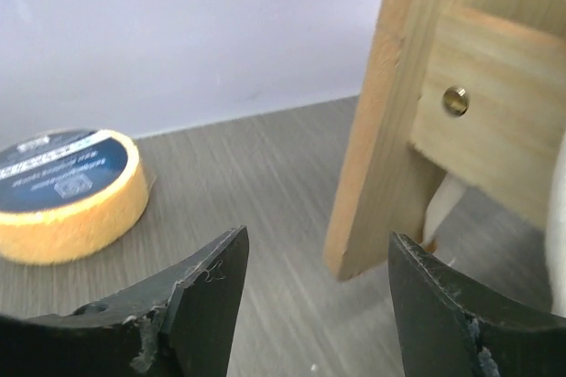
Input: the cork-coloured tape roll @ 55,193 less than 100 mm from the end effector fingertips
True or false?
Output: false
